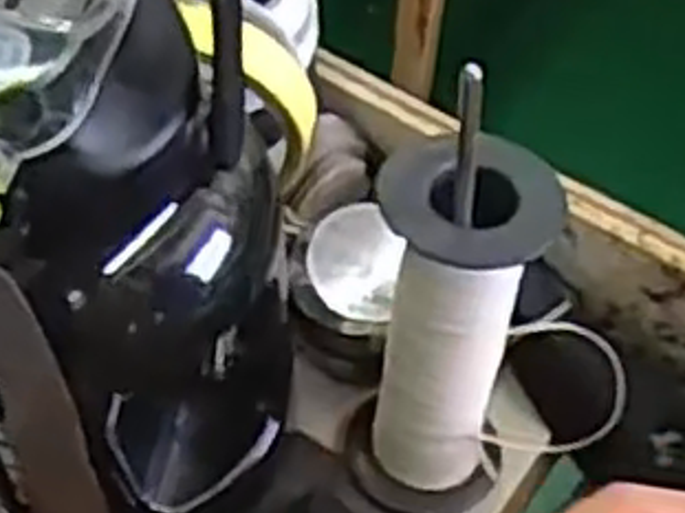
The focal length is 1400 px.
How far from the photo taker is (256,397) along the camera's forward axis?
51.2 cm

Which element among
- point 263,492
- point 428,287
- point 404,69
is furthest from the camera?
point 404,69

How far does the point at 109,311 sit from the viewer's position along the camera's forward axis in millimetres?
428

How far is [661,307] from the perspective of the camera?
545 mm

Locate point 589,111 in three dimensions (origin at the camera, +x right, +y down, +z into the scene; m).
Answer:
(0.296, -0.175, 1.684)

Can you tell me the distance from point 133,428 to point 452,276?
138 mm

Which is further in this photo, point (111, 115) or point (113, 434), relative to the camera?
point (113, 434)

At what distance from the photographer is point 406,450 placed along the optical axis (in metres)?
0.520

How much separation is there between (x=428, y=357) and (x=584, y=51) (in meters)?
1.244

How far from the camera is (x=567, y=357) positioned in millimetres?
555

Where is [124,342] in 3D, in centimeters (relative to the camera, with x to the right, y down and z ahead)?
(-6.8, 2.7, 43.7)

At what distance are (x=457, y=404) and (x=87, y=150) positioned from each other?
195 millimetres

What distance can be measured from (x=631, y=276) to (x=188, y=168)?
8.40 inches

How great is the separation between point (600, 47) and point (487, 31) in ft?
0.443

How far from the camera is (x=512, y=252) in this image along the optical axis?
440mm

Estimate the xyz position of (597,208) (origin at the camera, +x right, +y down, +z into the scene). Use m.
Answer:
(0.097, -0.019, 0.536)

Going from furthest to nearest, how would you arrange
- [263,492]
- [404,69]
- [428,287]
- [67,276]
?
[404,69] > [263,492] > [428,287] > [67,276]

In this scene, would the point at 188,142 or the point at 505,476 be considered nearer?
the point at 188,142

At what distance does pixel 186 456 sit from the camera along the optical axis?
19.45 inches

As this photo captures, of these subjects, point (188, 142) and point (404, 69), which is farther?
point (404, 69)

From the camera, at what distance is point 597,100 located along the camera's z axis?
1.682m

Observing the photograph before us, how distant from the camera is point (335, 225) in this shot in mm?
554

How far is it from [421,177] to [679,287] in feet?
0.443
